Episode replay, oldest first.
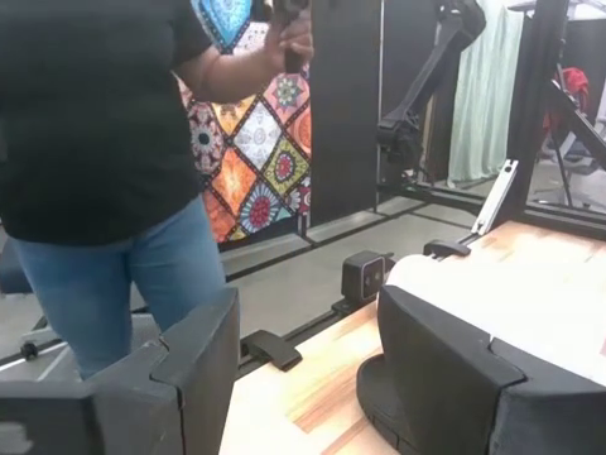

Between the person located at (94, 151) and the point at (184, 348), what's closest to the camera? the point at (184, 348)
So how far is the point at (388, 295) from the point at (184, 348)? approximately 2.1 inches
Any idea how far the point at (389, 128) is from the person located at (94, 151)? approximately 23.4 inches
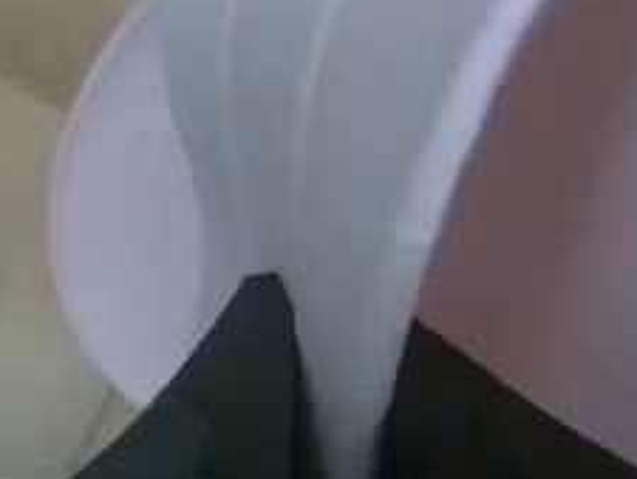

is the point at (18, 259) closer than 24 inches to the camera yes
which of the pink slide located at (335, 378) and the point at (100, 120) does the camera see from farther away the point at (100, 120)
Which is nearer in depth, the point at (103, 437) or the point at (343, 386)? the point at (343, 386)
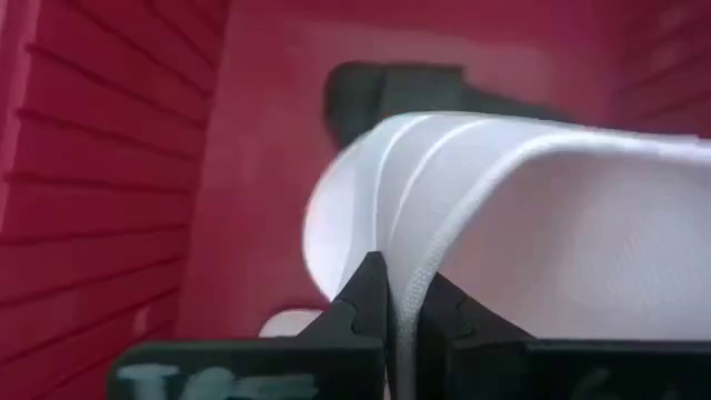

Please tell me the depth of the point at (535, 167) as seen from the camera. approximately 5.1 inches
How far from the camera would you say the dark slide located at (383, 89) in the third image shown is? approximately 13.3 inches
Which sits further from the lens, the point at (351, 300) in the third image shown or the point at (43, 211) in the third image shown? the point at (43, 211) in the third image shown
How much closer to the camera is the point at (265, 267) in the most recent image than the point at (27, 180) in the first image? 7.2 inches
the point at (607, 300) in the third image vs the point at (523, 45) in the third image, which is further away the point at (523, 45) in the third image
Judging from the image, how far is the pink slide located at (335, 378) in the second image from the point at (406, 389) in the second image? approximately 0.3 inches
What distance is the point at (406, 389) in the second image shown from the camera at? approximately 3.1 inches
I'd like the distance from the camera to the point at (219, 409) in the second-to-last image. approximately 2.8 inches
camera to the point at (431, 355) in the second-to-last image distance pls approximately 3.3 inches
